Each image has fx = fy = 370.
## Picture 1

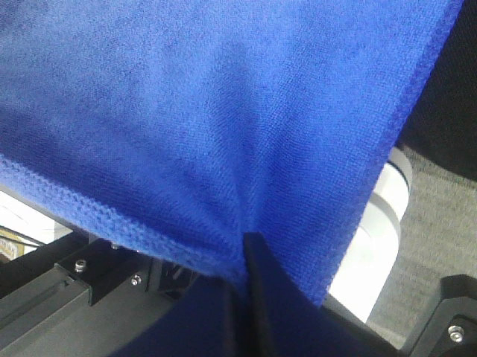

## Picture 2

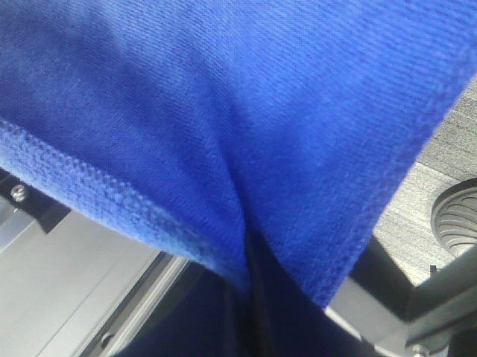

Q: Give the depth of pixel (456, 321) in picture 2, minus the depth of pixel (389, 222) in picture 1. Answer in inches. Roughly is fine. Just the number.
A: -12
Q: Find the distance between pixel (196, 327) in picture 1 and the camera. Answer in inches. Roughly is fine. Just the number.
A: 3
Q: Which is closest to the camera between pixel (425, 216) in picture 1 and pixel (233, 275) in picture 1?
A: pixel (233, 275) in picture 1
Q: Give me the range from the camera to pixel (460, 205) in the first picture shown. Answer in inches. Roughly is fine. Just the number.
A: 37
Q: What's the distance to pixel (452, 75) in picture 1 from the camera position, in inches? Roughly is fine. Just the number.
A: 9
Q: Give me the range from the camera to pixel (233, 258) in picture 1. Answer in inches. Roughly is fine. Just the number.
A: 4
